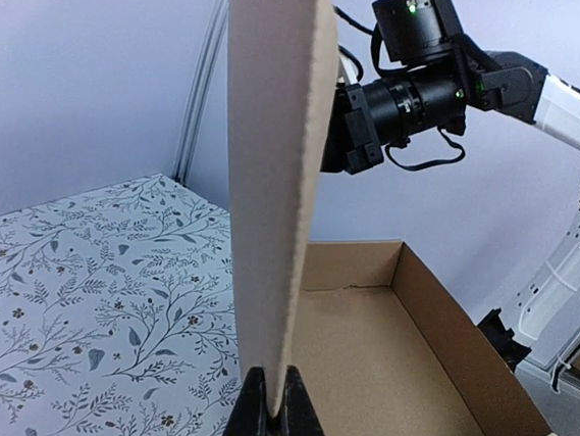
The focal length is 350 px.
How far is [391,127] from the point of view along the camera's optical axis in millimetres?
276

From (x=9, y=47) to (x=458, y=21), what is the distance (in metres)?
0.582

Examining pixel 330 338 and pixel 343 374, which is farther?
pixel 330 338

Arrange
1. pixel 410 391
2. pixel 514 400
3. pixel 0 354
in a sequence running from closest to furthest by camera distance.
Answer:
1. pixel 514 400
2. pixel 410 391
3. pixel 0 354

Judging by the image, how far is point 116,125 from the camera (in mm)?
631

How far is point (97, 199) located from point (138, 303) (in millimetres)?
296

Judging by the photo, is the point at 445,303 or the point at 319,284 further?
the point at 319,284

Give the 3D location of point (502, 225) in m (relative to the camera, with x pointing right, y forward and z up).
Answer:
(0.409, 0.588, -0.017)

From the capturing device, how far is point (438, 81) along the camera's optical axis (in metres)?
0.271

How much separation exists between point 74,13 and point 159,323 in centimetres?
50.4

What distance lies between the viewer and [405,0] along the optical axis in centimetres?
24.0

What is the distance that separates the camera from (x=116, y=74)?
1.859 ft

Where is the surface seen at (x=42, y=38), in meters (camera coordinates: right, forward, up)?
(-0.385, 0.395, 0.277)

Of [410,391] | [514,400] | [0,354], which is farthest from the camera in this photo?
[0,354]

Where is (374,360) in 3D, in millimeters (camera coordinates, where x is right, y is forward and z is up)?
(74, 281, -124)

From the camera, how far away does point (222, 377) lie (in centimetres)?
39.4

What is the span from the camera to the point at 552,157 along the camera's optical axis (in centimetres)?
51.1

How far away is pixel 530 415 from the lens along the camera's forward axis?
17.5 centimetres

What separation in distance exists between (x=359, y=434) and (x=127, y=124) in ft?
2.248

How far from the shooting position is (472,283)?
25.21 inches

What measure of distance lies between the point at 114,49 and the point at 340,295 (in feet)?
1.861

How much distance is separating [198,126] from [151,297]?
1.611 feet

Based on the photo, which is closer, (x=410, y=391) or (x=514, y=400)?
(x=514, y=400)
